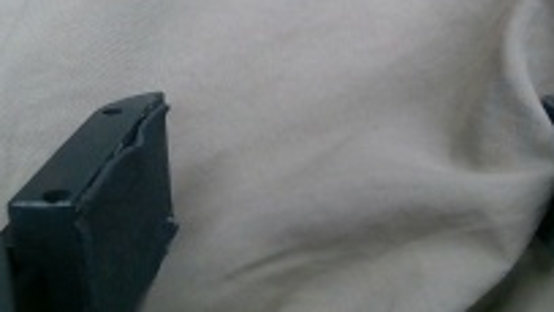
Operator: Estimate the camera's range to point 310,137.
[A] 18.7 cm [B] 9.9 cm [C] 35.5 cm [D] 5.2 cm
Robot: [B]
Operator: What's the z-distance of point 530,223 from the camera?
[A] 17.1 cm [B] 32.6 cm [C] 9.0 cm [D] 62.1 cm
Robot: [C]
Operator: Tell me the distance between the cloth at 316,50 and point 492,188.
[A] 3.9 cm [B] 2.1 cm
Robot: [A]
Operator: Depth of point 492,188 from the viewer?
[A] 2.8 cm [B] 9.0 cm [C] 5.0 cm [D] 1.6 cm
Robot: [B]
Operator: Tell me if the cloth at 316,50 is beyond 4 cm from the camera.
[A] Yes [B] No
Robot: [A]
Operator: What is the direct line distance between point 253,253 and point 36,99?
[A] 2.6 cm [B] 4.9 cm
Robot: [B]
